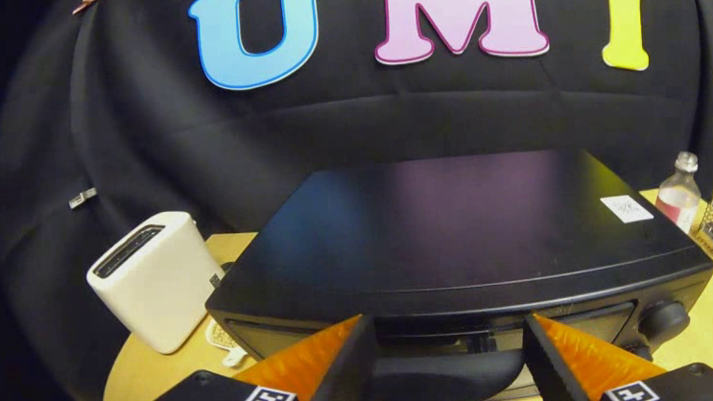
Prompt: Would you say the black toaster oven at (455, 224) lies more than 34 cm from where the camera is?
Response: no

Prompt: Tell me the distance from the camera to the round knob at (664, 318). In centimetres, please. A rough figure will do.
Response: 10

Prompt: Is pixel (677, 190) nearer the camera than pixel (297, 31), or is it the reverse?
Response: pixel (677, 190)

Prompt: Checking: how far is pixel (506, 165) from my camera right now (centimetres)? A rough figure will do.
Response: 26

